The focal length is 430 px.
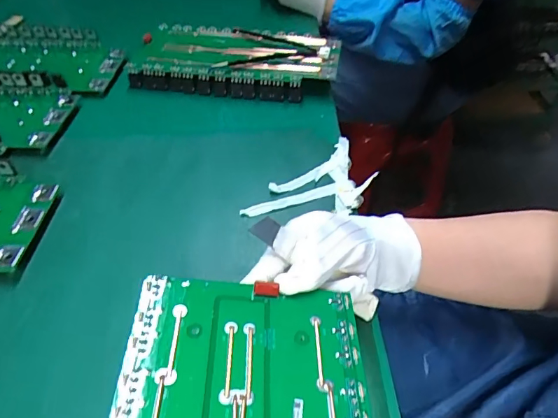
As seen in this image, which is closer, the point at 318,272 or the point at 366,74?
the point at 318,272

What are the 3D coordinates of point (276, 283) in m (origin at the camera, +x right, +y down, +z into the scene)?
(-0.001, 0.050, 0.290)

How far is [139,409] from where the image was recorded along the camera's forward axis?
22.5 centimetres

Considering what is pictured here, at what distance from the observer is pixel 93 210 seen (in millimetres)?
437

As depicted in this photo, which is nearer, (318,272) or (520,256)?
(318,272)

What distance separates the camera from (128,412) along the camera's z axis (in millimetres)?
224

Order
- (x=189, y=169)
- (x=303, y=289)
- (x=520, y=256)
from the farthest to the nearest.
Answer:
(x=189, y=169)
(x=520, y=256)
(x=303, y=289)

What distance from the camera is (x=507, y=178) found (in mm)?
1685

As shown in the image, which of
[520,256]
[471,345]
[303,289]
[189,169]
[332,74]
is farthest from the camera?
[332,74]

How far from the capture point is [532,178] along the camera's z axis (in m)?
1.704

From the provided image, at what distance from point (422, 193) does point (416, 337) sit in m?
0.997

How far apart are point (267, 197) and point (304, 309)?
18.2 centimetres

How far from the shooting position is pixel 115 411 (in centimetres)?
22.3

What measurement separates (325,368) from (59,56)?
60.8 cm

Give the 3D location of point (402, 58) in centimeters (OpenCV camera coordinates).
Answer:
(22.8, -27.8, 80.0)

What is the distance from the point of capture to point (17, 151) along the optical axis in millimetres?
495

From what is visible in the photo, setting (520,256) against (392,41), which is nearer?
(520,256)

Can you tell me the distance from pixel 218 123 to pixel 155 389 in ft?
1.203

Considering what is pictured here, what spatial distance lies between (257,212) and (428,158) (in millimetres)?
923

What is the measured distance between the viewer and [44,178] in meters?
0.459

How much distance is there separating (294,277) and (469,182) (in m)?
1.533

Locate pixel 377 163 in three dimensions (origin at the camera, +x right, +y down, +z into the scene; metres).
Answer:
(0.244, -0.112, 1.080)

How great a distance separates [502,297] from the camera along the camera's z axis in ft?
1.275
